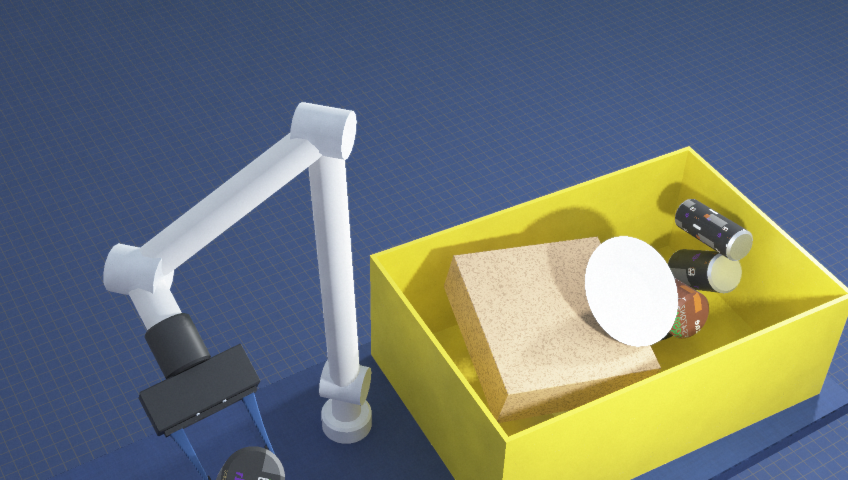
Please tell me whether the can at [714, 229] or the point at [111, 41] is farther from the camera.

The point at [111, 41].

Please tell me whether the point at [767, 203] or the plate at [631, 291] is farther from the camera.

The point at [767, 203].

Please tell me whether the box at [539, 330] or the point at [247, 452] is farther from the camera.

The box at [539, 330].

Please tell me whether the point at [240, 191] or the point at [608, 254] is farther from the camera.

The point at [608, 254].

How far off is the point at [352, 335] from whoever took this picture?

About 1.70 m.

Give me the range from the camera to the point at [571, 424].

About 1.62 m.

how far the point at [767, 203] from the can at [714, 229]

About 1.61 m.

